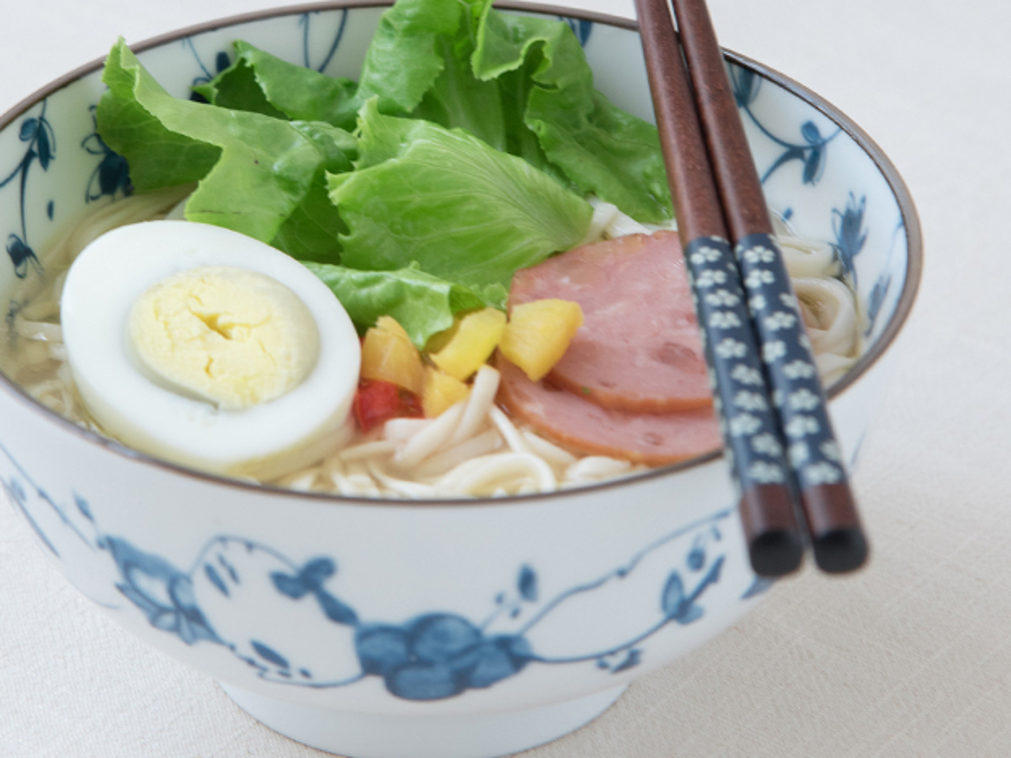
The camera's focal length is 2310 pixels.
When the hard boiled egg half located at (208, 350) and the blue and white floral bowl located at (389, 567) are compared by distance to the camera, the closer is the blue and white floral bowl.
For the hard boiled egg half located at (208, 350), the width is 1.8 inches.
